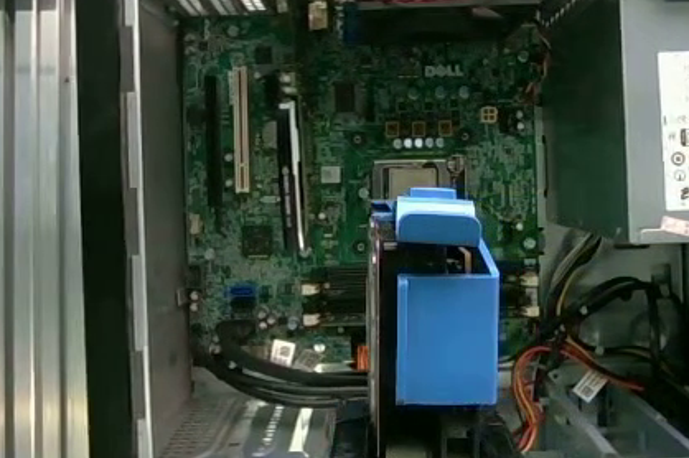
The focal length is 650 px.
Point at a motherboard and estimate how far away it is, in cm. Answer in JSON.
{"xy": [422, 112], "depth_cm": 45.6}
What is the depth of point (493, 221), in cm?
45.5
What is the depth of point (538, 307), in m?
0.442
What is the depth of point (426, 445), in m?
0.131
